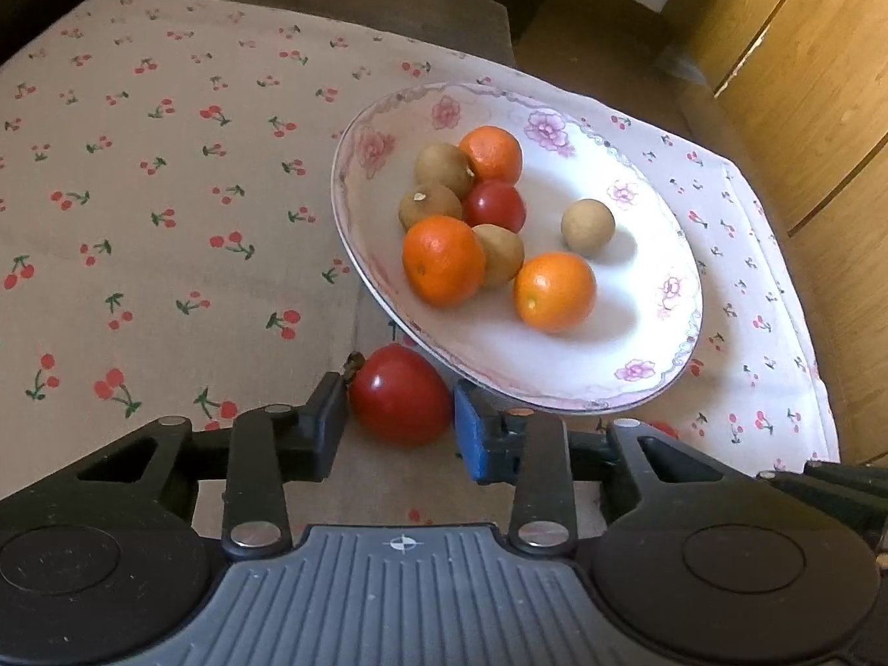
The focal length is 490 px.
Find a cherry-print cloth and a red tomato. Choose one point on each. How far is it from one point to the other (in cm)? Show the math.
Cherry-print cloth: at (111, 241), depth: about 17.7 cm
Red tomato: at (398, 394), depth: about 14.3 cm
Offset in the image plane: about 12.9 cm
Depth offset = 17.7 - 14.3 = 3.4 cm
Total distance = sqrt(offset in the image plane^2 + depth offset^2) = sqrt(12.9^2 + 3.4^2) = 13.3 cm
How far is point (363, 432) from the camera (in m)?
0.168
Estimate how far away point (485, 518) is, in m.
0.161
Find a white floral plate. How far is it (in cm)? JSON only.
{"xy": [637, 338], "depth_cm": 20.9}
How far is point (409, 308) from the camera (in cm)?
18.2
